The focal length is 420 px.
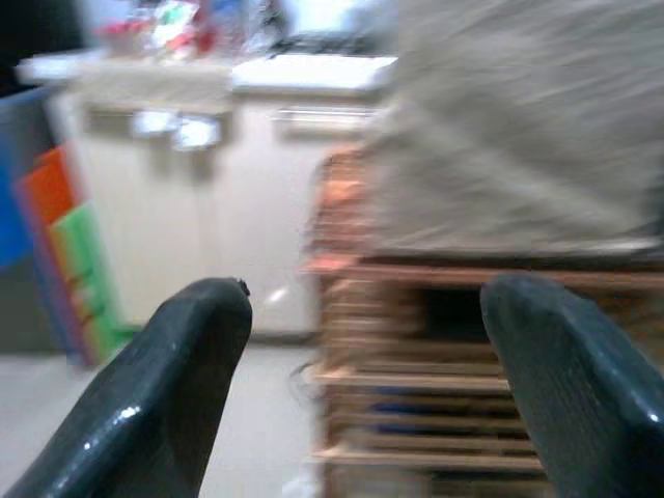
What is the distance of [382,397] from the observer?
791mm

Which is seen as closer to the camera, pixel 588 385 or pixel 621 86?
pixel 588 385

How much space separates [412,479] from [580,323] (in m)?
0.917

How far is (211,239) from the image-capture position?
3.247ft

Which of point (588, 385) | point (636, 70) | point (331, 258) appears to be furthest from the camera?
point (331, 258)

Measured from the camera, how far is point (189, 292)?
0.269 feet

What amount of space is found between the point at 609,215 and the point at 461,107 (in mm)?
200

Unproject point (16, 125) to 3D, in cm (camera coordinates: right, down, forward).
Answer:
(-66.2, -25.8, 86.0)

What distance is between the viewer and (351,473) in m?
0.843

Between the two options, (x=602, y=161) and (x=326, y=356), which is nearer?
(x=602, y=161)

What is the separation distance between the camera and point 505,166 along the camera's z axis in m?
0.418

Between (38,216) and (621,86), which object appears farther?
(38,216)

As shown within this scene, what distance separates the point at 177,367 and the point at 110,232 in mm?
1072

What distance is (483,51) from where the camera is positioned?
37.1 cm

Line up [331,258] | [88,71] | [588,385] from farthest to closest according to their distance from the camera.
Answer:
[88,71], [331,258], [588,385]

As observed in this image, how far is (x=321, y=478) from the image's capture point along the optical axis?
817 millimetres

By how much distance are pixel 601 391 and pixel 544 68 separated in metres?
0.391

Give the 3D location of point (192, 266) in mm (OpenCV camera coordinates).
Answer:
(-353, 40, 1027)

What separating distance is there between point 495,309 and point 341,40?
41.77 inches

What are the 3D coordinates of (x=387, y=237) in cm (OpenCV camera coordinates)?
(5.6, -1.4, 46.4)

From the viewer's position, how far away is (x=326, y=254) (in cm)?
51.7

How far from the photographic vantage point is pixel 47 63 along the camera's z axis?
84.4cm
